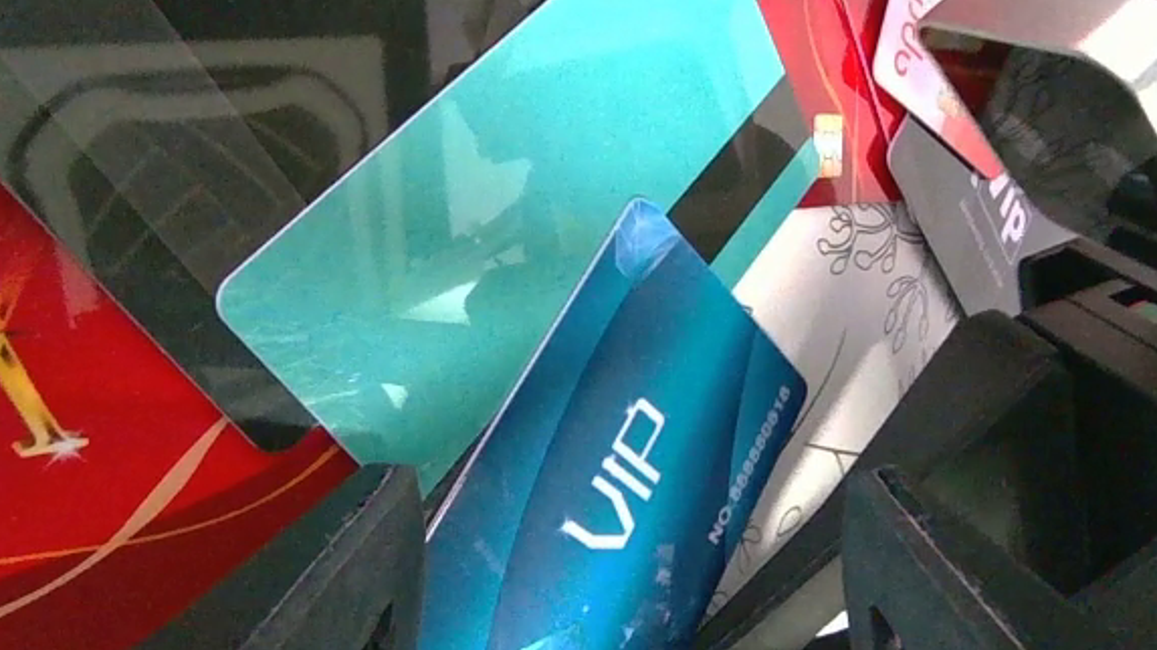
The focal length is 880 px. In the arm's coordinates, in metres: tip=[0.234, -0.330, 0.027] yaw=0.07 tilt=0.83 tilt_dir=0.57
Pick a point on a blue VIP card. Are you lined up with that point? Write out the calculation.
Blue VIP card: at (582, 535)
Spot straight below the gripper: (531, 467)
Error right in the picture ≈ 0.008 m
Error up in the picture ≈ -0.012 m
Picture right, in the arm's axes = (cos(yaw), sin(yaw)) = (cos(0.07), sin(0.07)) = (0.998, 0.070)
Picture up, in the arm's axes = (-sin(yaw), cos(yaw)) = (-0.070, 0.998)
Move = error right × picture right + error up × picture up = 0.008 × (0.998, 0.070) + (-0.012) × (-0.070, 0.998) = (0.009, -0.011) m
Target = tip + move = (0.234, -0.330) + (0.009, -0.011) = (0.243, -0.341) m
Distance to move = √(0.009² + (-0.011)²) = 0.014 m
Lined up (within 0.02 m)? 0.014 < 0.02, so yes
